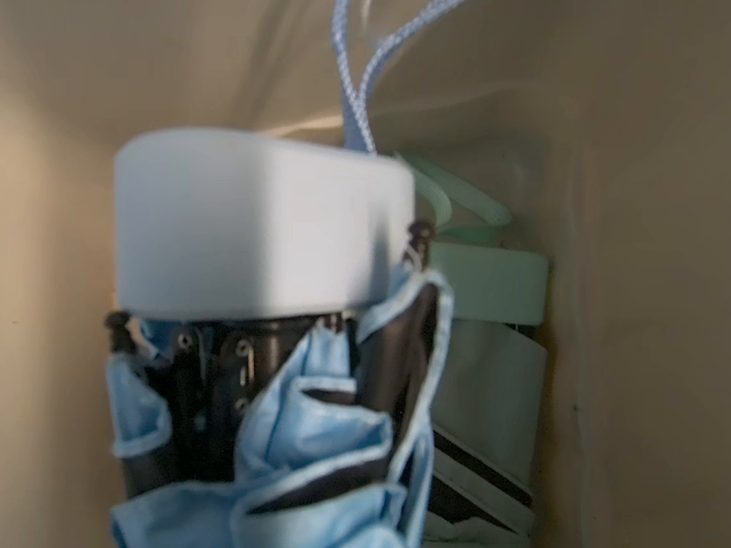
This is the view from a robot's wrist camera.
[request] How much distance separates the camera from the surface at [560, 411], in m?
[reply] Maybe 0.165 meters.
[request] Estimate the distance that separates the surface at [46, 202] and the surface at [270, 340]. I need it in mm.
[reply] Best guess: 118 millimeters.
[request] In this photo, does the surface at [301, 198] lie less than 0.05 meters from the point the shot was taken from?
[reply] no
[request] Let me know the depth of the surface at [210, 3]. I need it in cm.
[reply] About 9.9 centimeters from the camera.
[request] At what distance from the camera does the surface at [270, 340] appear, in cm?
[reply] Somewhere near 6.3 centimeters.
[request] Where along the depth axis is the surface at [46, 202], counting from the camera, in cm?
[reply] That's 12.7 centimeters.
